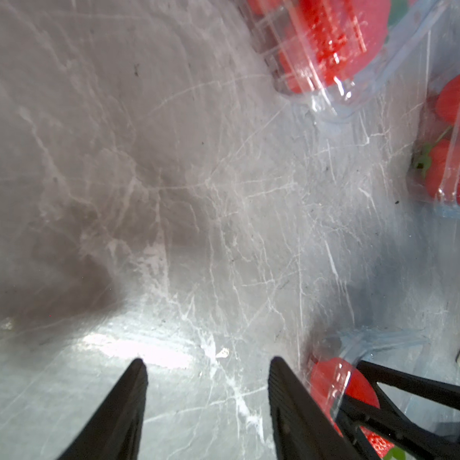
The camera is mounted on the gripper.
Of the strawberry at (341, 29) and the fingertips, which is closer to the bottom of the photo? The fingertips are nearer the bottom of the photo than the strawberry at (341, 29).
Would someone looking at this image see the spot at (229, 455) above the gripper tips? No.
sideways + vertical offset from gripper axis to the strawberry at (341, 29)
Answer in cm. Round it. You'd move 5 centimeters right and 11 centimeters up.
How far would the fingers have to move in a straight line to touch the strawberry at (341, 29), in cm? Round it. About 12 centimeters from the strawberry at (341, 29).
